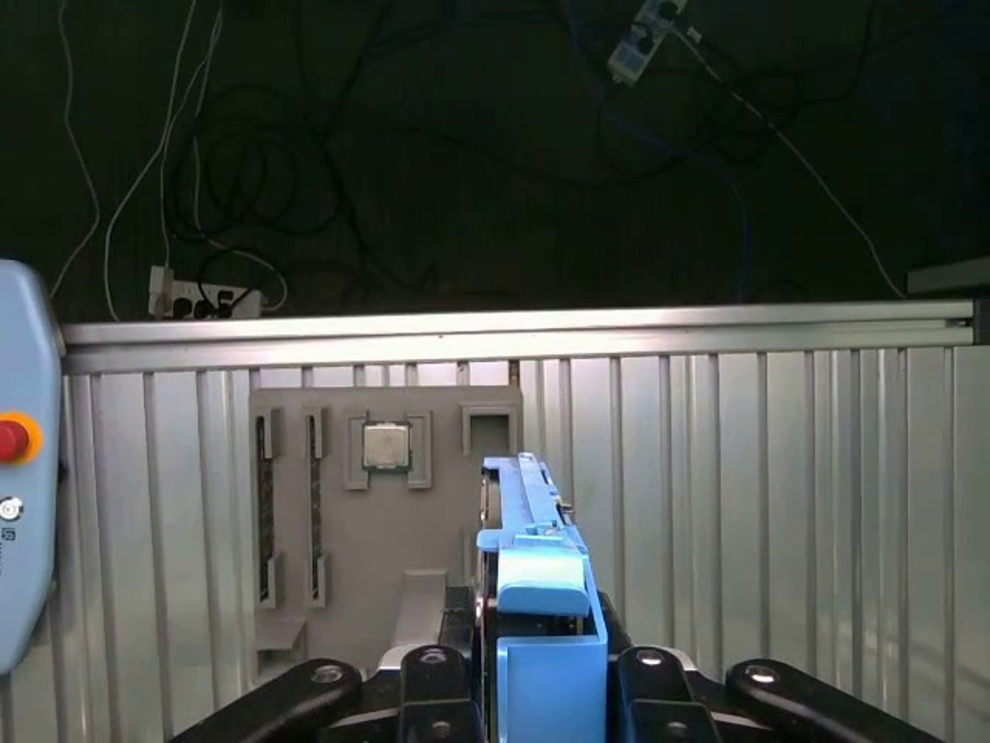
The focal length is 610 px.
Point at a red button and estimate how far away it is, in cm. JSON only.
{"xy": [16, 440], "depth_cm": 41.2}
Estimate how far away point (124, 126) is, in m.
1.27
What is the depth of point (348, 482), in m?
0.46
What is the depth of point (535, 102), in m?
1.30
